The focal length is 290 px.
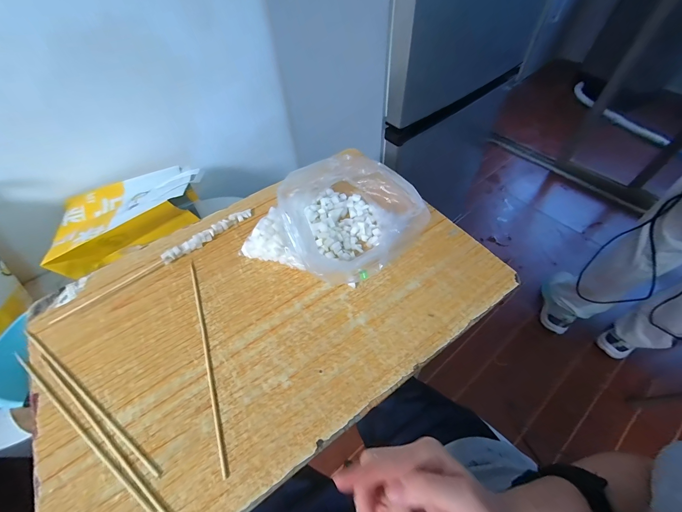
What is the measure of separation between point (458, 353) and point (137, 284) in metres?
1.241

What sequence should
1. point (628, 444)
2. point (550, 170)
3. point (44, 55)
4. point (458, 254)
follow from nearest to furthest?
1. point (458, 254)
2. point (44, 55)
3. point (628, 444)
4. point (550, 170)

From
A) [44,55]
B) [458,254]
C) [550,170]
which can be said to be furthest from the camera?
[550,170]

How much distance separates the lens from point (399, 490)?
0.212 meters

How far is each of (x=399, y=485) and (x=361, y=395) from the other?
4.84 inches

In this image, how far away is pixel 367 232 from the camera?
469 millimetres

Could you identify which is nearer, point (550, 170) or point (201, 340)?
point (201, 340)

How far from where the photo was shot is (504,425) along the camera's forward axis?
3.946 feet

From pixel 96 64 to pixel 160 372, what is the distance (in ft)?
3.015

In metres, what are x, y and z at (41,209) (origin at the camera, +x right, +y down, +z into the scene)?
(-0.895, -0.138, 0.868)

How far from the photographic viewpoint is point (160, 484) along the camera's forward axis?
296 mm

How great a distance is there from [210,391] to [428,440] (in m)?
0.249

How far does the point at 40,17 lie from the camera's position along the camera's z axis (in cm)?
70.9

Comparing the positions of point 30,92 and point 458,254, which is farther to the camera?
point 30,92

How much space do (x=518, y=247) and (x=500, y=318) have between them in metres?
0.401

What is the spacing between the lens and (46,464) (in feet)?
1.032

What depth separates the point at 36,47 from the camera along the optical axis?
29.07 inches

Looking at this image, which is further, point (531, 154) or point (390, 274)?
point (531, 154)

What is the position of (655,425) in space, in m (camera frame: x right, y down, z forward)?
(1.108, 0.598, 1.023)

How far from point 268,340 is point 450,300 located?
0.250m

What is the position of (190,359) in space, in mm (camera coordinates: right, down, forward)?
(-193, 132, 371)

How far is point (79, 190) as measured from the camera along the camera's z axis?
3.013ft

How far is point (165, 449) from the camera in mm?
314
